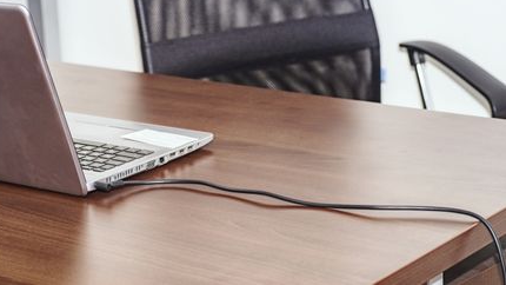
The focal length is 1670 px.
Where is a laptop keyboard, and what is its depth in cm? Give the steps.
Position in the image: (106, 156)
Opposite edges: (78, 157), (152, 152)
Span in the image = √((152 − 78)² + (157 − 152)²) = 74 px
Real span ≈ 9.8 cm
Distance from the camera = focal length × real span ÷ span in the image = 1670 × 9.8 ÷ 74 = 221.2 cm
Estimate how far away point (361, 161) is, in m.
2.204
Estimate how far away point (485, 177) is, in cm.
213.1
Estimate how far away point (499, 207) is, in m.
2.039
